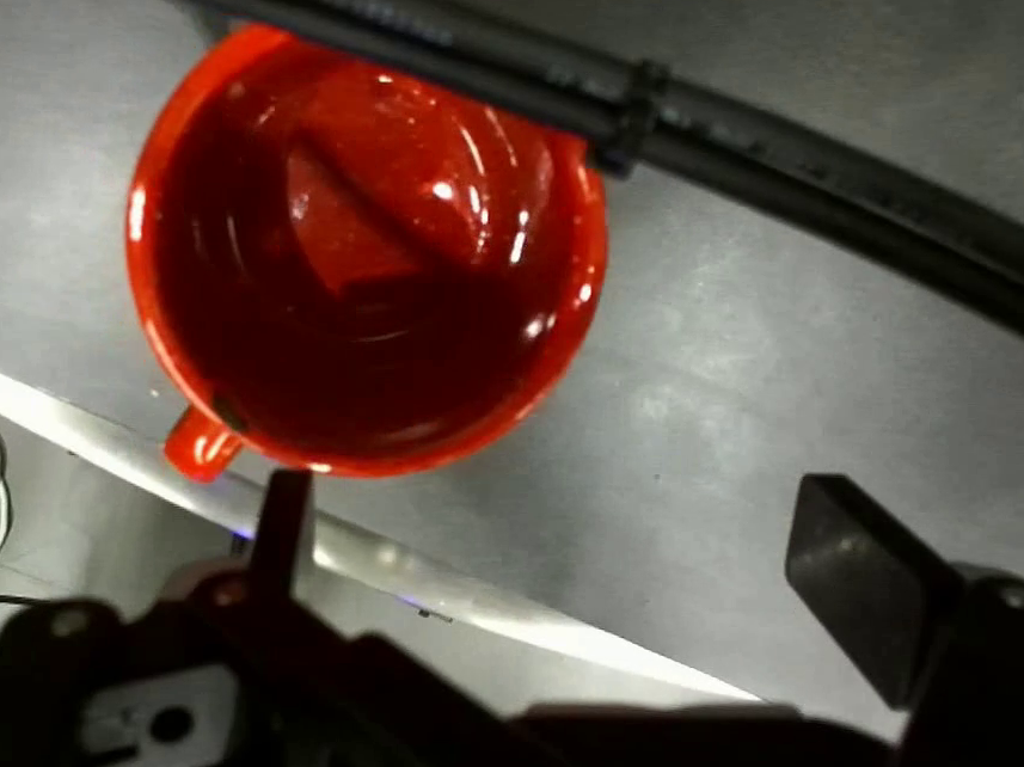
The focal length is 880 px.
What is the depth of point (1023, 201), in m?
0.252
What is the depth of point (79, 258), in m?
0.244
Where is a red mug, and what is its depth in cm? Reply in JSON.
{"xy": [365, 226], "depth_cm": 21.7}
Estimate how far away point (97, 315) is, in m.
0.249
